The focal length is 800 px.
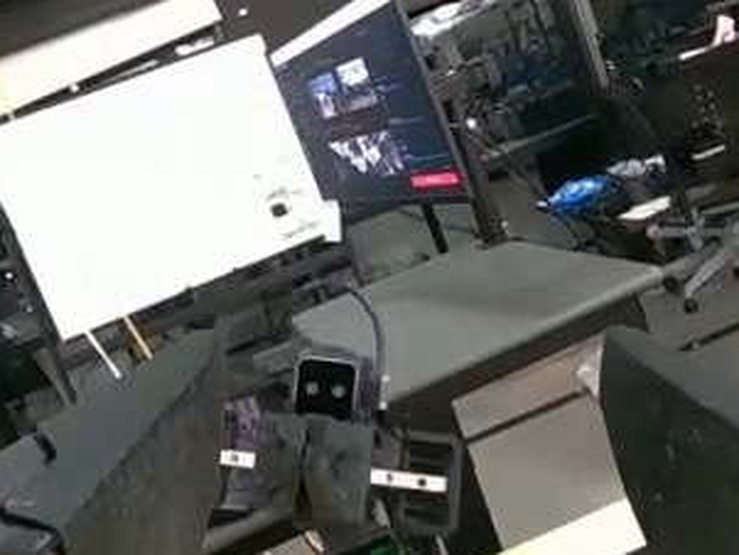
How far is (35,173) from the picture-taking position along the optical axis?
318.4 centimetres

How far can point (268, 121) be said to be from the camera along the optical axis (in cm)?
325.9

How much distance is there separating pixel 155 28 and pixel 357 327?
99.28 inches

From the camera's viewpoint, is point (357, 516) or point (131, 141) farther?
point (131, 141)

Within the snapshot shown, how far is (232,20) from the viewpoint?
11.450 feet

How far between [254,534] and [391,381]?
0.271 m

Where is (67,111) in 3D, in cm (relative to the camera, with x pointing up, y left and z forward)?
(67.8, 123.5, 318.0)

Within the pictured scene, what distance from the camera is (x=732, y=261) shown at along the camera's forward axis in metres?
3.832

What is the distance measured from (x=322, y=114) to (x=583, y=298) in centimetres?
57.7

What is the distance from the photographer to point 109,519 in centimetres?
6.6

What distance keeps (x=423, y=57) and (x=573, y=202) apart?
1928 millimetres

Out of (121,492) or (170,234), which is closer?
(121,492)

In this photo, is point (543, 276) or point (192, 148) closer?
point (543, 276)

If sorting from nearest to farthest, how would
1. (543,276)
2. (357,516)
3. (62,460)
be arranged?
(62,460), (357,516), (543,276)

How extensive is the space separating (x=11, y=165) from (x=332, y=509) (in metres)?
3.105

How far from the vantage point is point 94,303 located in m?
3.300

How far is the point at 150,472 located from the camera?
76 mm

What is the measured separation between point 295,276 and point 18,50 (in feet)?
5.152

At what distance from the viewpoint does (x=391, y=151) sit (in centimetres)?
124.5

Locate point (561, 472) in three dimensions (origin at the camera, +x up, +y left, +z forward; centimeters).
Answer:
(-64.9, -63.9, 272.9)

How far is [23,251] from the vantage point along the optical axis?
10.545 feet

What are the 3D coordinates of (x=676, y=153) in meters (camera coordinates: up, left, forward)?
(0.374, -0.919, 2.390)

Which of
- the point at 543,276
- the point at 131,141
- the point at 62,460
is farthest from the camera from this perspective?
the point at 131,141
